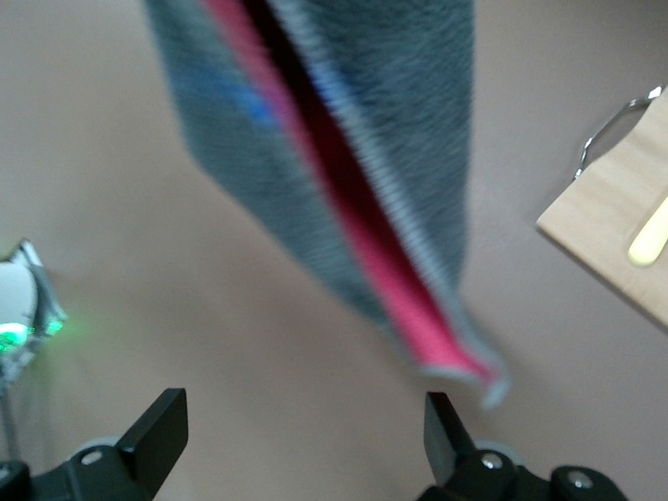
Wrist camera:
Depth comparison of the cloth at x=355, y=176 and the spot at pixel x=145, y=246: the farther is the spot at pixel x=145, y=246.
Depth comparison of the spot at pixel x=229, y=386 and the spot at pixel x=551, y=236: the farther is the spot at pixel x=229, y=386.
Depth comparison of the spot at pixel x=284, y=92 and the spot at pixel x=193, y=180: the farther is the spot at pixel x=193, y=180.
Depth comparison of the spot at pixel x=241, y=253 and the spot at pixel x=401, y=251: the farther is the spot at pixel x=241, y=253.
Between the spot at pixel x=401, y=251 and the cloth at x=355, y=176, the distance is 4 centimeters.
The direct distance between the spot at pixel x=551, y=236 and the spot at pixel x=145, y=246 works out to 55 centimeters.
